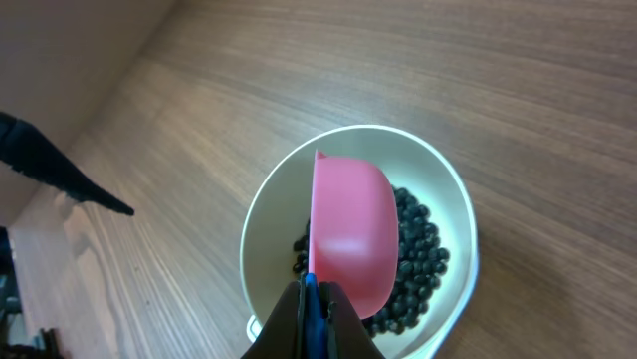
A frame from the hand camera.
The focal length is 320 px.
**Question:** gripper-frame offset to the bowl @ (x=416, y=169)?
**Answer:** The gripper should go 7.5 cm right, 2.3 cm down and 15.3 cm forward.

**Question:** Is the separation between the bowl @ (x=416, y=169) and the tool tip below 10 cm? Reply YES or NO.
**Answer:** NO

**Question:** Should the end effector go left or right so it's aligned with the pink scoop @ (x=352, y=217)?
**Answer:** My answer: right.

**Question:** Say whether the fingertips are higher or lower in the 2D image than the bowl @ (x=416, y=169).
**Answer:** The fingertips are lower in the 2D image.

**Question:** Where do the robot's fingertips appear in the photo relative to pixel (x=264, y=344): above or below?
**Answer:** In the photo, the robot's fingertips are above pixel (x=264, y=344).

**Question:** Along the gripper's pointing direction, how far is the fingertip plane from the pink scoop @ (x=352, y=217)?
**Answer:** 3.4 cm ahead.

